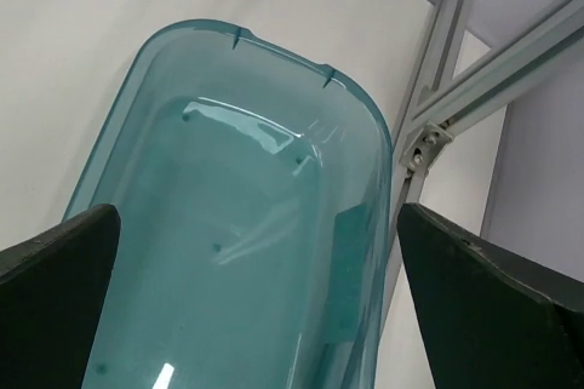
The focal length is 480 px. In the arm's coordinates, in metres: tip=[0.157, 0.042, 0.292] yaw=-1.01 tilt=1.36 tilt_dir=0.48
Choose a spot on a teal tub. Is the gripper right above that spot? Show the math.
Teal tub: at (240, 158)
Where the gripper would land: (128, 321)
Error right in the image ≈ 0.090 m
Error up in the image ≈ 0.163 m
Image right, in the arm's axes = (cos(yaw), sin(yaw)) = (cos(-1.01), sin(-1.01)) = (0.532, -0.847)
Image up, in the arm's axes = (-sin(yaw), cos(yaw)) = (0.847, 0.532)
Move = error right × image right + error up × image up = 0.090 × (0.532, -0.847) + 0.163 × (0.847, 0.532) = (0.186, 0.010) m
Target = tip + move = (0.157, 0.042) + (0.186, 0.010) = (0.343, 0.052) m
Distance to move = √(0.186² + 0.010²) = 0.186 m
Lined up (within 0.02 m)? 0.186 ≥ 0.02, so no
